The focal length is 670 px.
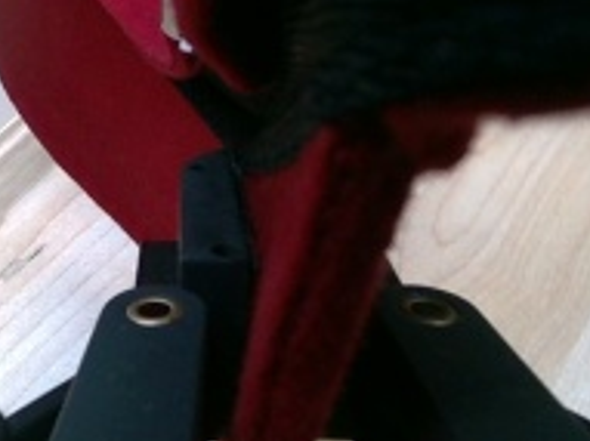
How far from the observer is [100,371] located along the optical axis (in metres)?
0.06

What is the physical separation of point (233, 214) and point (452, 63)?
0.05 meters

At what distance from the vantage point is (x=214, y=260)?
0.08 metres

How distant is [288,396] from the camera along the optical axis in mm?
69

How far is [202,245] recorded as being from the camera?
8.4 centimetres

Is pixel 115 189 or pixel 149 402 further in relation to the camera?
pixel 115 189

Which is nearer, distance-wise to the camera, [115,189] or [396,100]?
[396,100]

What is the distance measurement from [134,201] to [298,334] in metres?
0.12

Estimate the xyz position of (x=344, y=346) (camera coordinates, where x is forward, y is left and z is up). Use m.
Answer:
(0.066, -0.004, -0.012)

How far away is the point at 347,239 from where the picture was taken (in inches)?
2.32

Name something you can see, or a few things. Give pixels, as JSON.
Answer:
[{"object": "red fabric", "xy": [72, 75]}]

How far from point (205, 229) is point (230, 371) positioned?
0.060 feet

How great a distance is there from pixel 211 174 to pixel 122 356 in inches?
1.85

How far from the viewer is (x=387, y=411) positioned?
0.07 m

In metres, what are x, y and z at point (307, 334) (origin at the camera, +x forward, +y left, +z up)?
(0.065, -0.001, -0.011)

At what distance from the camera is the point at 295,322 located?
0.06 m

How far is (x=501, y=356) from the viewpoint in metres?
0.07
